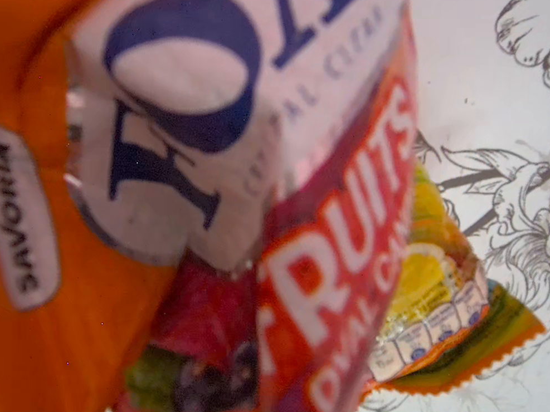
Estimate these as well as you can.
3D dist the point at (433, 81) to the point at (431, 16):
20 mm
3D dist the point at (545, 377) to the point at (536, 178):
86 mm
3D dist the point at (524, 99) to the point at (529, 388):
117 mm
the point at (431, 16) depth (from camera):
130 mm
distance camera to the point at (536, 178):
158 mm
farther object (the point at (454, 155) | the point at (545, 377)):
the point at (545, 377)
